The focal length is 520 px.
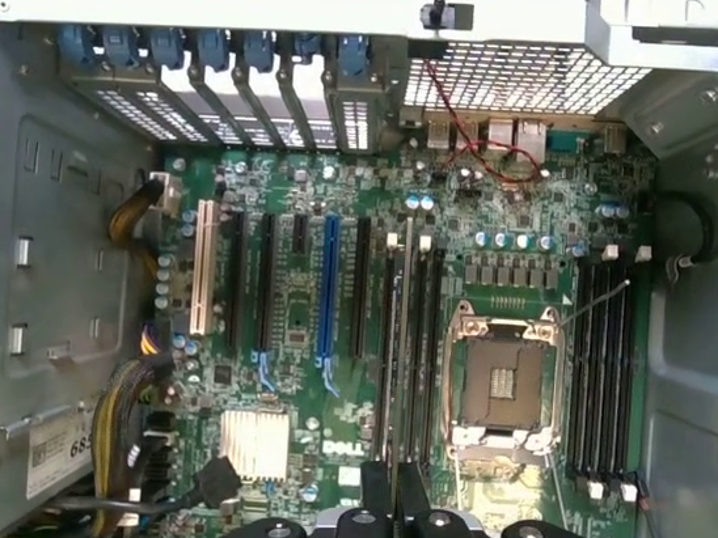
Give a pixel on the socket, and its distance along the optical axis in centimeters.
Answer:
(503, 382), 33.4 centimeters

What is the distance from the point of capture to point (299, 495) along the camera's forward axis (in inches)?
13.15

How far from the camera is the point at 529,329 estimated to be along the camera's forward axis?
13.20 inches

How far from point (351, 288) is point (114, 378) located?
15.0 cm

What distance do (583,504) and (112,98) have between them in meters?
0.37

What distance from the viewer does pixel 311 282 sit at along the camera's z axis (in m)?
0.34

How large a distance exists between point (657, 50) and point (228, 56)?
0.577ft

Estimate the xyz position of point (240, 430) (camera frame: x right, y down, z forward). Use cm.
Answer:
(-7.6, 10.4, 32.7)

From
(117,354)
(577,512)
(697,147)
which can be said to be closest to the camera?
(697,147)

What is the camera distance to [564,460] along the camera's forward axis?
33.2 centimetres

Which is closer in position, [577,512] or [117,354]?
[117,354]

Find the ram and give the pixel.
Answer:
[396,343]

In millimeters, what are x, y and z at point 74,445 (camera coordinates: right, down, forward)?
(-153, 95, 269)

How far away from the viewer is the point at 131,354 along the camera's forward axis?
0.32 m

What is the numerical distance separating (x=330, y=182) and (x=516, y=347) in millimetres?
163

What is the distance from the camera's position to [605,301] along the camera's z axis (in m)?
0.33

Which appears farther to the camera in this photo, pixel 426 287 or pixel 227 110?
pixel 426 287

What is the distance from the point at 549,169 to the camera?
340 millimetres

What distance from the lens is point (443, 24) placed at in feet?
0.63
